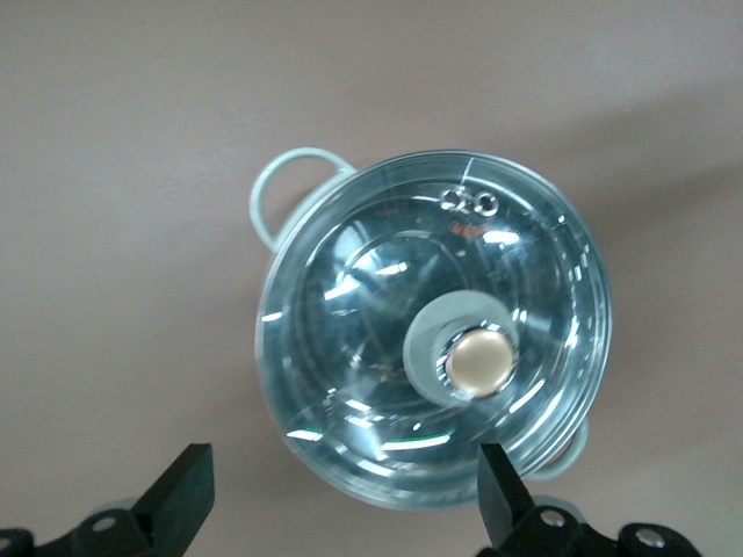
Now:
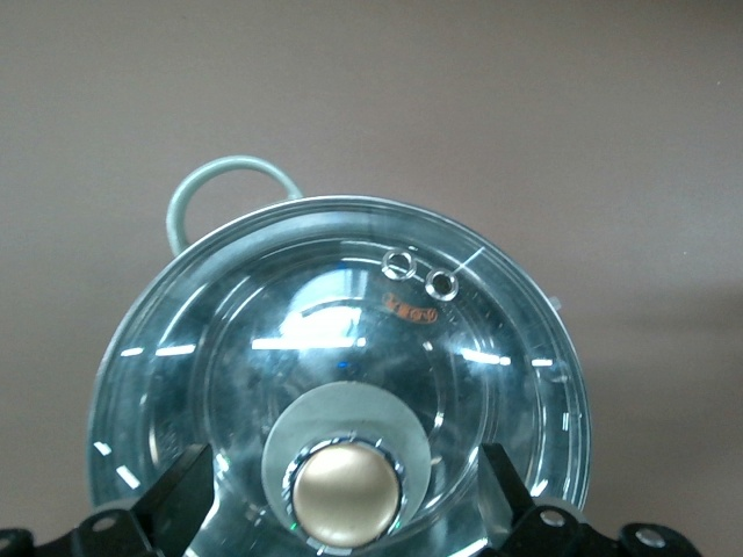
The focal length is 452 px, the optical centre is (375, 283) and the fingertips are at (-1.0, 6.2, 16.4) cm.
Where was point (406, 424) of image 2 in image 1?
[494, 307]
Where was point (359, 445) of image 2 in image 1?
[479, 329]
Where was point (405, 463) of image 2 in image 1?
[505, 332]
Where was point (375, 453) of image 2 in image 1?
[491, 330]
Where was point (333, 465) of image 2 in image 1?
[470, 346]
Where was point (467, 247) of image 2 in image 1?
[493, 170]
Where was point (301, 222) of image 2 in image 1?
[363, 189]
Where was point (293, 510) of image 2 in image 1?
[450, 383]
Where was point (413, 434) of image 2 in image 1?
[501, 313]
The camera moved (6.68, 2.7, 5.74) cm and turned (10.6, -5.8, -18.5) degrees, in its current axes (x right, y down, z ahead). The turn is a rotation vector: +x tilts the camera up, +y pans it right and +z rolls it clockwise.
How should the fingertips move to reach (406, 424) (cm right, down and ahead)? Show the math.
Match in image 1: (494, 307)
Lens distortion: small
Corrected for the turn = (494, 307) rotated by (-10.6, 5.8, 18.5) degrees = (520, 441)
Parallax in x = 520 − 406 = 114 px
Pixels from centre = 520 − 375 = 145 px
Depth = (focal length × move right − pixels from centre × move ahead) / parallax = (452 × 6.68 − 145 × 5.74) / 114 = (3019.36 − 832.3) / 114 = 2187.06 / 114 = 19.2 cm
Right of the camera = (x − centre x) × depth / focal length = (406 − 375) × 19.2 / 452 = 1.3 cm
Down from the camera = (y − centre y) × depth / focal length = (424 − 283) × 19.2 / 452 = 6.0 cm
Offset = (right, down, depth) − fingertips = (1.3, 6.0, 19.2) − (-1.0, 6.2, 16.4) = (2.3, -0.2, 2.8) cm
If I closed now, would that point be between the fingertips? no
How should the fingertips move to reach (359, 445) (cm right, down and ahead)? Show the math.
Match in image 1: (479, 329)
Lens distortion: small
Corrected for the turn = (479, 329) rotated by (-10.6, 5.8, 18.5) degrees = (498, 458)
Parallax in x = 498 − 359 = 139 px
Pixels from centre = 498 − 375 = 123 px
Depth = (focal length × move right − pixels from centre × move ahead) / parallax = (452 × 6.68 − 123 × 5.74) / 139 = (3019.36 − 706.02) / 139 = 2313.34 / 139 = 16.6 cm
Right of the camera = (x − centre x) × depth / focal length = (359 − 375) × 16.6 / 452 = -0.6 cm
Down from the camera = (y − centre y) × depth / focal length = (445 − 283) × 16.6 / 452 = 5.9 cm
Offset = (right, down, depth) − fingertips = (-0.6, 5.9, 16.6) − (-1.0, 6.2, 16.4) = (0.4, -0.3, 0.2) cm
If I closed now, would that point be between the fingertips? yes
